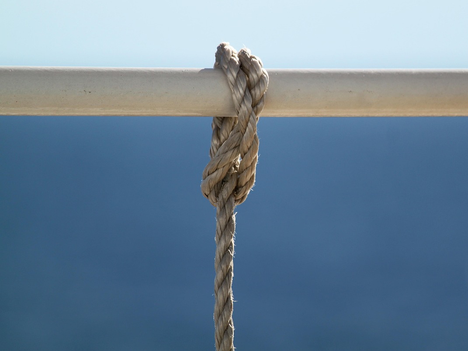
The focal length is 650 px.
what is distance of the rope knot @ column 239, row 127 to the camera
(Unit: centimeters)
Roughly 52.2 cm.
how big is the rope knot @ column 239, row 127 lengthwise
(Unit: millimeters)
Roughly 130 mm.
